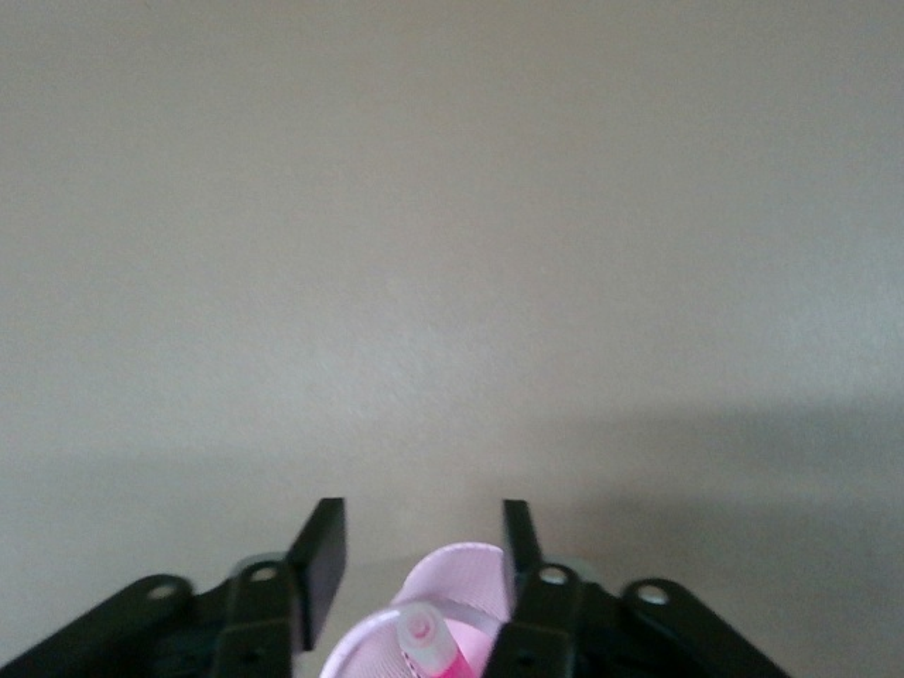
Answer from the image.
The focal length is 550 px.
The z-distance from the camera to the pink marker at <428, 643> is 20.5 cm.
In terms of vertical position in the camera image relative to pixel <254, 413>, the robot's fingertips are further down.
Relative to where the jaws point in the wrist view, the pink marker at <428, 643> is 5.4 cm down.
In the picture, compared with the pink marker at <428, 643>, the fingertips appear higher.
